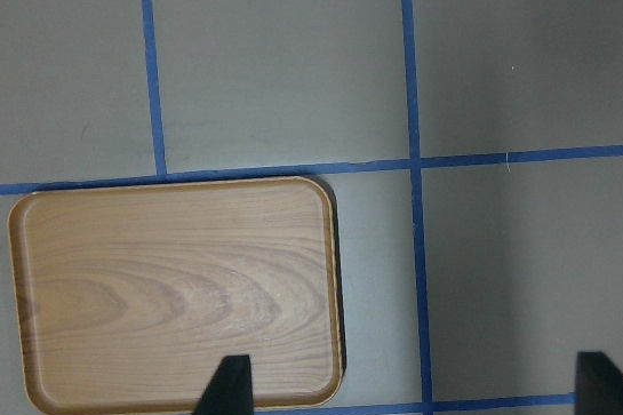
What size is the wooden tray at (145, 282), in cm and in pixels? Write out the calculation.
Physical span ~ 31.2 cm
Edges: (18, 307), (337, 289)
Span in the image = sqrt((337 - 18)**2 + (307 - 289)**2) = 320 px
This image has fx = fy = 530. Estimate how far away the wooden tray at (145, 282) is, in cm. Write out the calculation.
Depth = focal length * physical span / span in the image = 530 * 31.2 / 320 = 51.7 cm
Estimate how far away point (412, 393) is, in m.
0.520
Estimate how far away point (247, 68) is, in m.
0.500
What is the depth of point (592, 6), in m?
0.494
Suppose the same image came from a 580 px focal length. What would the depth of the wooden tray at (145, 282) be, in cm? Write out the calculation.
Depth = focal length * physical span / span in the image = 580 * 31.2 / 320 = 56.5 cm
